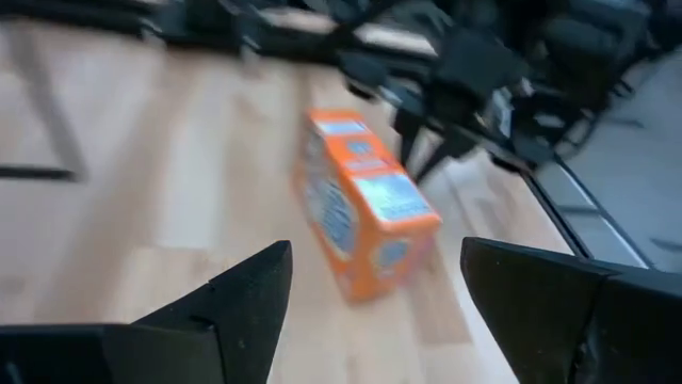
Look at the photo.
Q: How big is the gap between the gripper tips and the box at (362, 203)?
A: My estimate: 0.093 meters.
